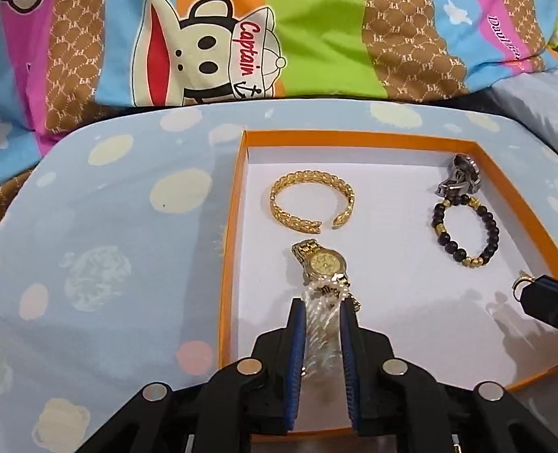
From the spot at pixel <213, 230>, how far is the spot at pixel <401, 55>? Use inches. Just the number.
14.9
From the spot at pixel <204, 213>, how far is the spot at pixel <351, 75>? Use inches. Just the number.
12.7
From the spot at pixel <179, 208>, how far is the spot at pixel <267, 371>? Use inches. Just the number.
6.5
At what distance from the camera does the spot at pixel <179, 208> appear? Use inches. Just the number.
8.6
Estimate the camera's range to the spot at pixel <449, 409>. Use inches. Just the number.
2.2
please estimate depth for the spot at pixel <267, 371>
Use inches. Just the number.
3.0
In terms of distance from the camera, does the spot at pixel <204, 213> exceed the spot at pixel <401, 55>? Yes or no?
no
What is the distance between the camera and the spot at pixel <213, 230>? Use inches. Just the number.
8.0
